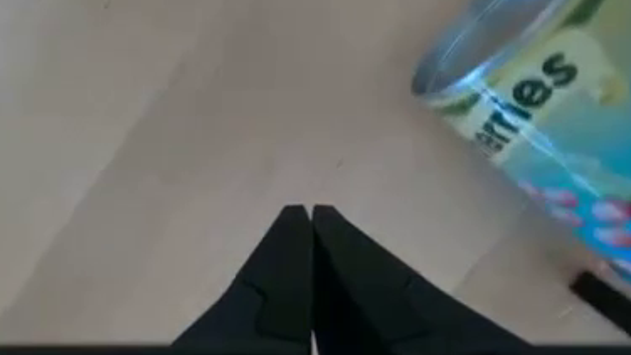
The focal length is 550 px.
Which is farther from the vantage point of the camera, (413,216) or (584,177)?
(413,216)

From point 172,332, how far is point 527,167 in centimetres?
14.8

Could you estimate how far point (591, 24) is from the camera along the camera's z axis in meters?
0.138

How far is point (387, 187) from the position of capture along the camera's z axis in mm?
216

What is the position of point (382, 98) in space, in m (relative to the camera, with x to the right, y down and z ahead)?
(0.025, -0.030, 0.207)

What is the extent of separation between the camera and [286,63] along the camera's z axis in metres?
0.200

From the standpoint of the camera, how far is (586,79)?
142 mm

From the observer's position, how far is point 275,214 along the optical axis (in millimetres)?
213

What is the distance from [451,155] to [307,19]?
0.076 meters

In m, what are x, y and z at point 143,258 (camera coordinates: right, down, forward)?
(-0.069, 0.032, 0.211)

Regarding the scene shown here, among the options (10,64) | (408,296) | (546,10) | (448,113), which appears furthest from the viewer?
(10,64)

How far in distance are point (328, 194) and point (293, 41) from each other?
0.198 feet

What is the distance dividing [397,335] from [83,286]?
0.182m

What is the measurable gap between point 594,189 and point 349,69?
8.9 cm

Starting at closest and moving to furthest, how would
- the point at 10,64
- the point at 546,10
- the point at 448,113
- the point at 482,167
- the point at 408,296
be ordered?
the point at 408,296 < the point at 546,10 < the point at 448,113 < the point at 10,64 < the point at 482,167

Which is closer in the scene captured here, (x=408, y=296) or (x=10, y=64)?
(x=408, y=296)

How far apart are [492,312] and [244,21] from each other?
0.503 feet

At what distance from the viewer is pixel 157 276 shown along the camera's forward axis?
0.214 m

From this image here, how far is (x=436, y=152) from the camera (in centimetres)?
21.5

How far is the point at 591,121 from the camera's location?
0.147 metres

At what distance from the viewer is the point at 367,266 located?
8.2 centimetres

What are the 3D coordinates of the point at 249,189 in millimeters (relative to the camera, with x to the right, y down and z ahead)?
(-26, 4, 209)
